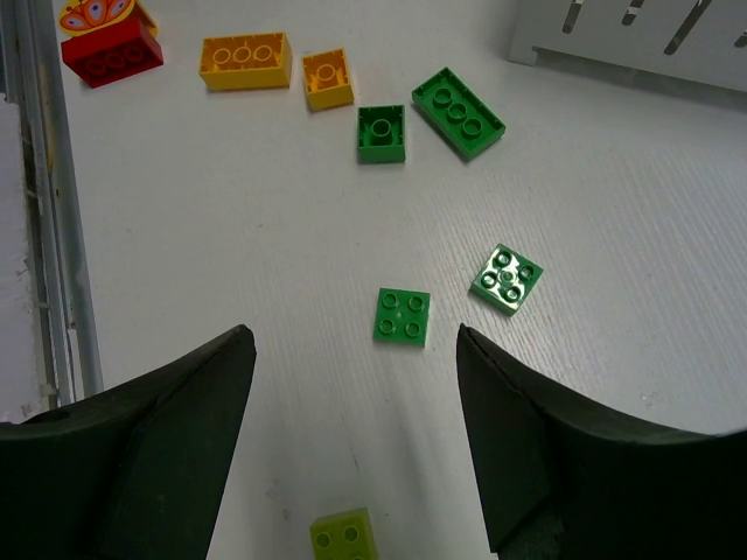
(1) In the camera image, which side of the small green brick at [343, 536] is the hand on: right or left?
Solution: right
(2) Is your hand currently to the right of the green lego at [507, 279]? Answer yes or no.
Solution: no
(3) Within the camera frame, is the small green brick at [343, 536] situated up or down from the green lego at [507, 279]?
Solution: down
